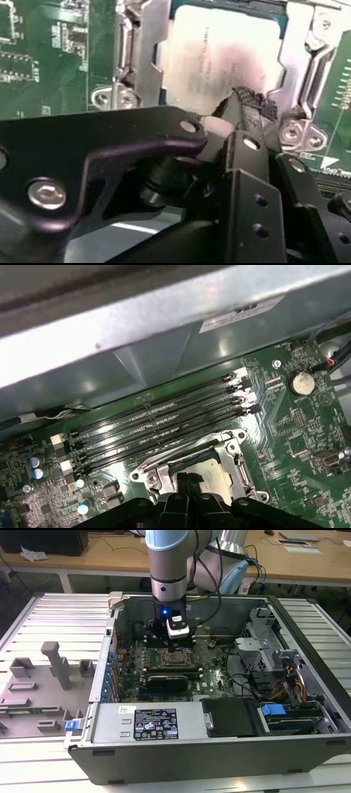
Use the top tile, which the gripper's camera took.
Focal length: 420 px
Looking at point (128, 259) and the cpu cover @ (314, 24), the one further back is the cpu cover @ (314, 24).
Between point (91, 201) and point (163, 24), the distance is 8.3 cm.
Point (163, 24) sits 15.6 cm from the camera.
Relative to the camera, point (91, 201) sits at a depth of 9.5 cm.
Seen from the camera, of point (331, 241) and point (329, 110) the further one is point (329, 110).
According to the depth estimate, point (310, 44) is 15.4 cm from the camera.
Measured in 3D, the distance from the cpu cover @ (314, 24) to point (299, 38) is 0.7 cm.
